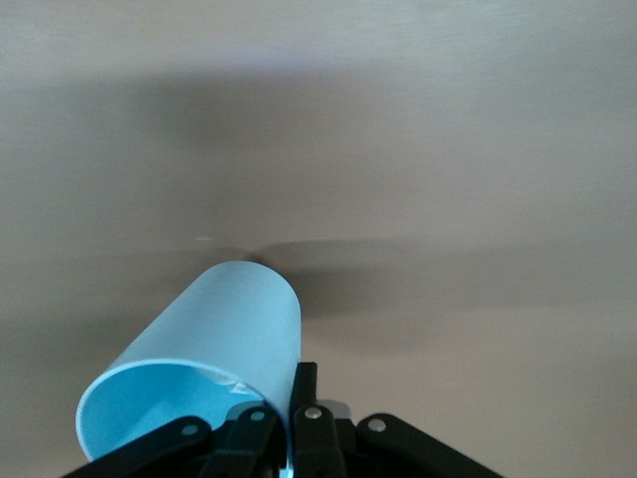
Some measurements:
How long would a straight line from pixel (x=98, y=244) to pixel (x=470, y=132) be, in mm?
205 mm.
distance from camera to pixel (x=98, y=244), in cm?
21.3 cm.
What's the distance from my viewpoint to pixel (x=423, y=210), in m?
0.201 m.
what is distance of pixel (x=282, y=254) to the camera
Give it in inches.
8.4 in.
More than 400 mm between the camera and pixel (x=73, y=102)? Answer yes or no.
No.
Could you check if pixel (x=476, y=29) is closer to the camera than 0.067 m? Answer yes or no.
No.
